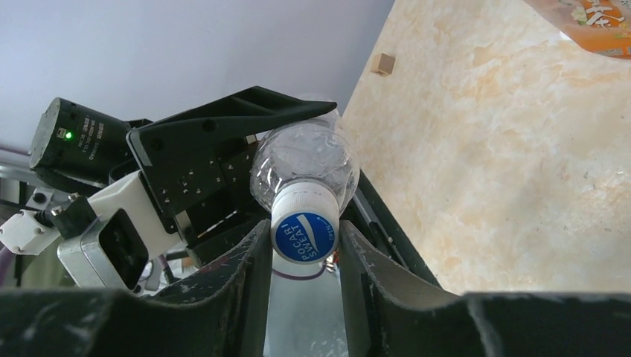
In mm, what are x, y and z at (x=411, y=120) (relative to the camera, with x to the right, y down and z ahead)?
(148, -93, 500)

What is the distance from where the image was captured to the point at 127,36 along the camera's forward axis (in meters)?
0.632

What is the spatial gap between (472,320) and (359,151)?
602 millimetres

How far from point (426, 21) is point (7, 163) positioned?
2.969ft

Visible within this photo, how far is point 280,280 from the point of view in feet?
2.745

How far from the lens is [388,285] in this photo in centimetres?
7.7

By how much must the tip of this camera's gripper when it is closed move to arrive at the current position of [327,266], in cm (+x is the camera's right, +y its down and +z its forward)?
(2.6, 14.5, 47.2)

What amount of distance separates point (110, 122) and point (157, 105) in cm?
51.5

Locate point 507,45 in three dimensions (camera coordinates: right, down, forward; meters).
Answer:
(0.220, -0.154, 0.364)

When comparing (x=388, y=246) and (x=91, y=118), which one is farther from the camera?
(x=388, y=246)

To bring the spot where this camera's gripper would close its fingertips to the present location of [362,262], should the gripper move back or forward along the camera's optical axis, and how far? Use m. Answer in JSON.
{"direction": "back", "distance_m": 0.055}

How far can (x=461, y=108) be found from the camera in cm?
40.7

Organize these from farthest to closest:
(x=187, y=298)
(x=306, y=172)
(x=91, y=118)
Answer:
1. (x=91, y=118)
2. (x=306, y=172)
3. (x=187, y=298)

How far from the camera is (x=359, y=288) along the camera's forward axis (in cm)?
9.0

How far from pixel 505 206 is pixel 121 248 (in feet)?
1.089

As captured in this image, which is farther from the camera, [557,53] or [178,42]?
[178,42]

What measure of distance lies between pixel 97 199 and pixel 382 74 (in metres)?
0.530

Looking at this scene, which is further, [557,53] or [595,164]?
[557,53]

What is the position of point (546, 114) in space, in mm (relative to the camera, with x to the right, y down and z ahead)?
(220, -63, 303)

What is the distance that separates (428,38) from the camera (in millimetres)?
510

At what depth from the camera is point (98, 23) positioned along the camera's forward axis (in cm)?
61.2

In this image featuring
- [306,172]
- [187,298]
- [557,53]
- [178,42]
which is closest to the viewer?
[187,298]

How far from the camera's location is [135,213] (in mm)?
209

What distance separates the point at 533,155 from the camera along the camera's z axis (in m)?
0.306

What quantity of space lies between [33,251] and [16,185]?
74.9 centimetres

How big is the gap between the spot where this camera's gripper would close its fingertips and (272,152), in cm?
5.2

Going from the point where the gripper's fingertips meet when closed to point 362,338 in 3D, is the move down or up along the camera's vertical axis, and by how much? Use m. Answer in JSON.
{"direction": "down", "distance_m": 0.021}
